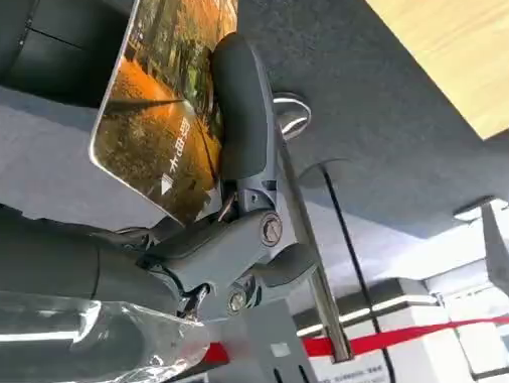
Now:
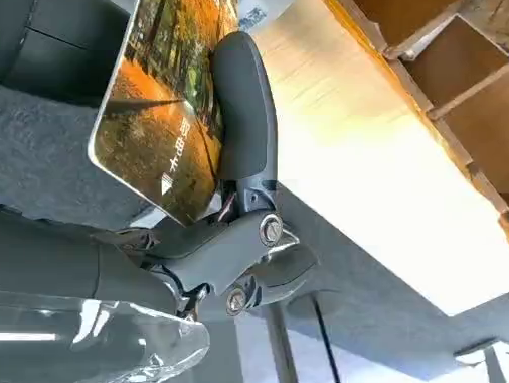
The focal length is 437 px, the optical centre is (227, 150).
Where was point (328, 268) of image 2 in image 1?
[337, 139]
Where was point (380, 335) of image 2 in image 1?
[385, 199]
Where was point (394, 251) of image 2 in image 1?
[443, 59]
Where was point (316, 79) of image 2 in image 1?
out of view
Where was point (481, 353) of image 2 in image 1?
[478, 210]
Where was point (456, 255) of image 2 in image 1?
[504, 63]
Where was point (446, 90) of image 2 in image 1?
out of view
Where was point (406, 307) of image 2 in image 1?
[412, 172]
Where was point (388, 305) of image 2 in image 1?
[394, 171]
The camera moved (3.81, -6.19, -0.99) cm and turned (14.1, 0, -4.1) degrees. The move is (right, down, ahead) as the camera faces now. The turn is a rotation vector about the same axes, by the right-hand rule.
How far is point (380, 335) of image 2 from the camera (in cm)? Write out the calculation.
Same point in image 1: (385, 199)
Lens distortion: small
With the camera's turn undone = (385, 199) rotated by (-14.1, 0, 4.1) degrees = (387, 326)
Parallax in y = 326 - 335 = -9 px, too small to triangulate
Depth by eye ≈ 256.6 cm
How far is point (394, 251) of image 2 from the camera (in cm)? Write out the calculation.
Same point in image 1: (443, 59)
Lens distortion: small
With the camera's turn undone = (443, 59) rotated by (-14.1, 0, 4.1) degrees = (442, 183)
Parallax in y = 183 - 251 = -68 px
Pixels from centre = 183 - 150 = 33 px
Depth = (focal length · move down - pixels from centre · move ahead) / parallax = (437 · (-6.19) - 33 · (-0.99)) / (-68) = (-2705.03 - (-32.67)) / (-68) = -2672.36 / (-68) = 39.3 cm
